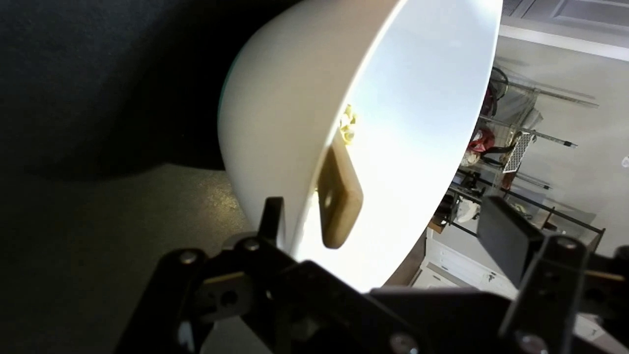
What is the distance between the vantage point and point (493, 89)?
2.283 m

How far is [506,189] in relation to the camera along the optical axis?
2847 mm

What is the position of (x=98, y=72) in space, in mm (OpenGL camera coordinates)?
(-138, 67, -228)

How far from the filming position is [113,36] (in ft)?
0.740

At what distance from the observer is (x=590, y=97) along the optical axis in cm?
209.5

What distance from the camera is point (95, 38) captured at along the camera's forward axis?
0.717ft

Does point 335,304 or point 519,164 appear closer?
point 335,304

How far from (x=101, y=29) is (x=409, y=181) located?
31.6 centimetres

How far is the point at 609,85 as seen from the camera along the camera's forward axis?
2001mm

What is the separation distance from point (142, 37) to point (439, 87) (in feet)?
0.895

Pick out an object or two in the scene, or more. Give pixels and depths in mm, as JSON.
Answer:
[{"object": "wooden fork", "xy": [343, 197], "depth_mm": 128}]

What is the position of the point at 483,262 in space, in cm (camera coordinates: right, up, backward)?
(179.9, -91.4, -390.0)

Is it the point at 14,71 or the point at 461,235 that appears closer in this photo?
the point at 14,71

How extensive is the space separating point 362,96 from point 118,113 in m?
0.250

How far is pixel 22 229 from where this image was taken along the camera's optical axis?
0.759ft

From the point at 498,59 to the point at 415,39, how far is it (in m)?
2.293

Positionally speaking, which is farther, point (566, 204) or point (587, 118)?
point (566, 204)

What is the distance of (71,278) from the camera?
272 mm
